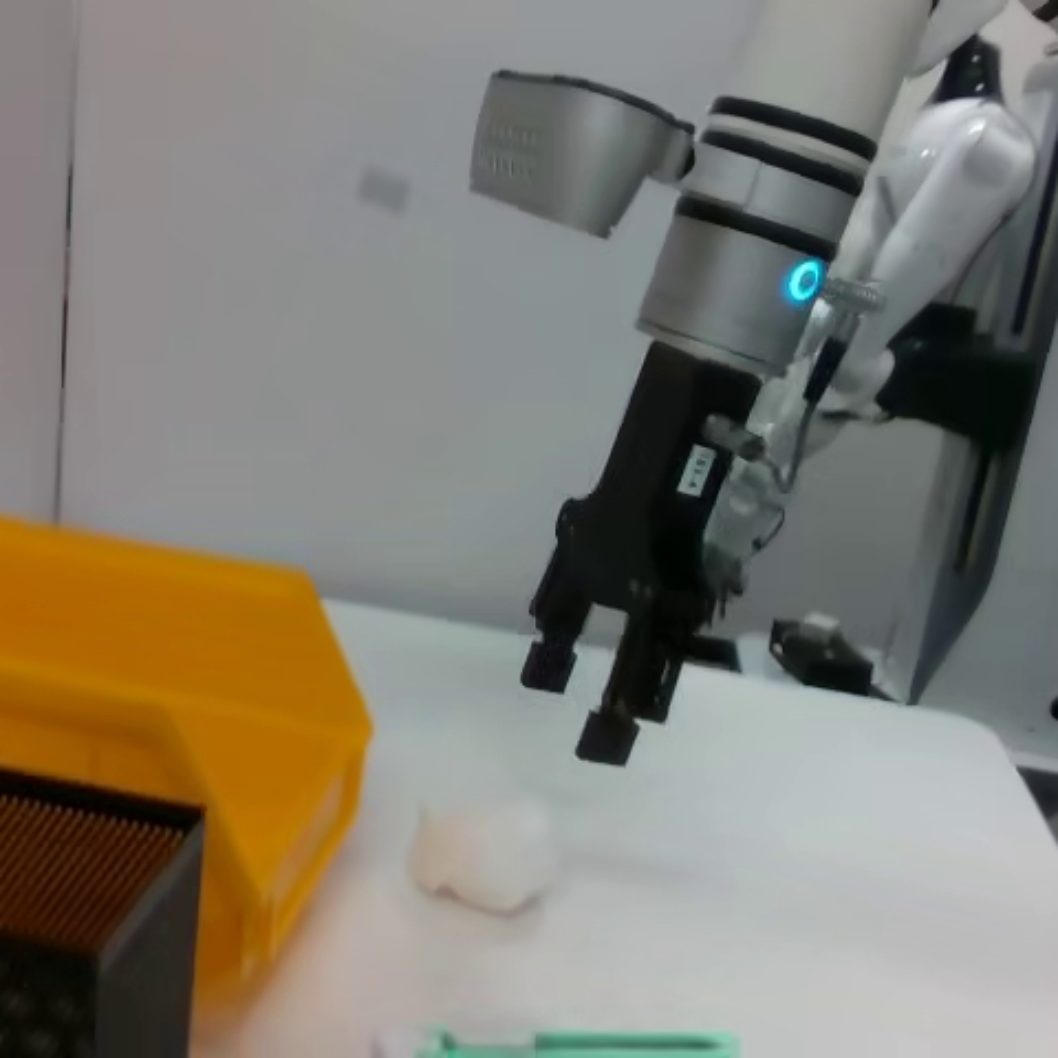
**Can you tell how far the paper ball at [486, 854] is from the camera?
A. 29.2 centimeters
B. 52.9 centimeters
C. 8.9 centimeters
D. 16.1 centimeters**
B

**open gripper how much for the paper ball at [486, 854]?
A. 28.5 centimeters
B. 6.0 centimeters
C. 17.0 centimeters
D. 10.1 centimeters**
B

